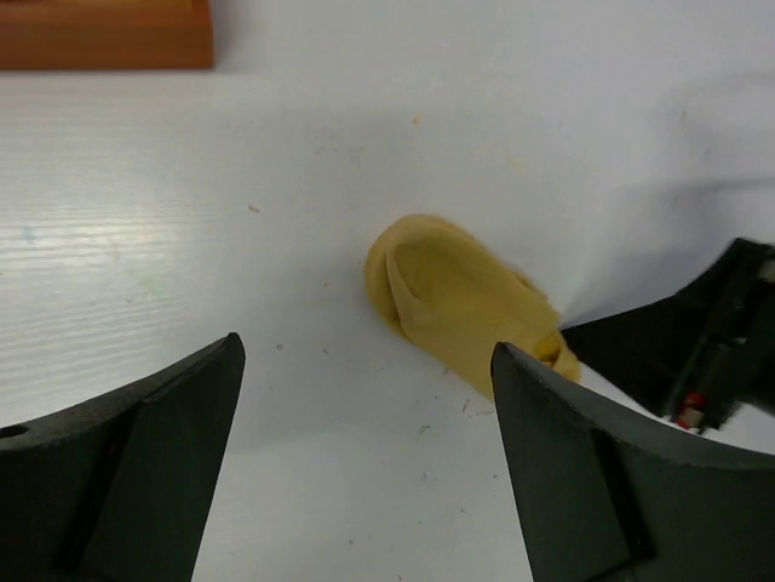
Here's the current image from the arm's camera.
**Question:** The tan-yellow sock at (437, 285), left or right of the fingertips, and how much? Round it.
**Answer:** 3cm right

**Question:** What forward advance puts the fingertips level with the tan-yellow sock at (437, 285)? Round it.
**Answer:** 9cm

